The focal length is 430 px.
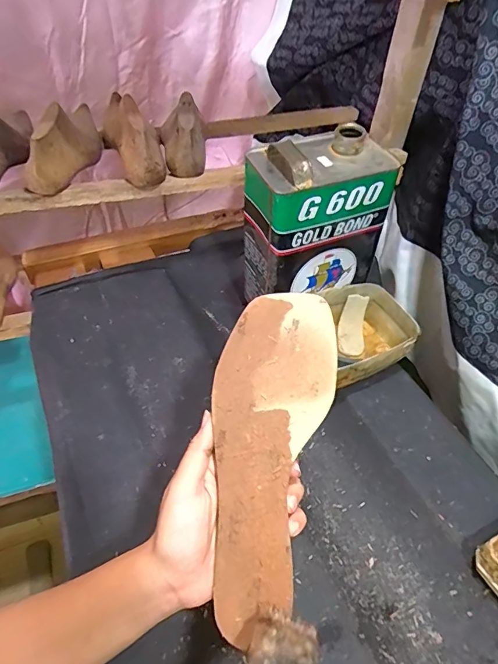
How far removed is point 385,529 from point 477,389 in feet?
1.014

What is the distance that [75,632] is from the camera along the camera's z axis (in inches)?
11.20

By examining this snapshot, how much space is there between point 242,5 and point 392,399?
33.98 inches

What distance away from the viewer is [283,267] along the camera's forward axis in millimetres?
543

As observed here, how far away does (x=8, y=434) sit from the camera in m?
0.792

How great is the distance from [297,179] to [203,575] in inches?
15.21

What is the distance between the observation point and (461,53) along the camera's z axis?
60.5 centimetres

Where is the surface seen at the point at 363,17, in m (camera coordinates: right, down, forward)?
(0.188, -0.515, 0.706)

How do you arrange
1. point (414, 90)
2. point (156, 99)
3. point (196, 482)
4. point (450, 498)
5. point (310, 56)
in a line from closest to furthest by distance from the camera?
point (196, 482)
point (450, 498)
point (414, 90)
point (310, 56)
point (156, 99)

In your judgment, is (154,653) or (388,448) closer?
(154,653)

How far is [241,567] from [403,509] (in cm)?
27.0

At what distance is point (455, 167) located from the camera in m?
0.607

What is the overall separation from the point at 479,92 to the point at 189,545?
2.042 ft

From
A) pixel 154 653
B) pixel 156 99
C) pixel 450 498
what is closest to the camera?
pixel 154 653

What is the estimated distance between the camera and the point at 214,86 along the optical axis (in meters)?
0.981

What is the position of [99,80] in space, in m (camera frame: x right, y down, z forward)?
(-0.300, -0.503, 0.863)

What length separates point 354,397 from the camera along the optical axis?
56.6cm

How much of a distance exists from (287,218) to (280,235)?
2.2 cm

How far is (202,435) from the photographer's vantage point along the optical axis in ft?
0.993

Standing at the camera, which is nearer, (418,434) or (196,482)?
(196,482)

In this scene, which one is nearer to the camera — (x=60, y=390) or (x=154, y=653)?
(x=154, y=653)

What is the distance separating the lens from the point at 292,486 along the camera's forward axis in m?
0.306

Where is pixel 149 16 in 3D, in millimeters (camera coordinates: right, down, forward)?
(-196, -623, 852)
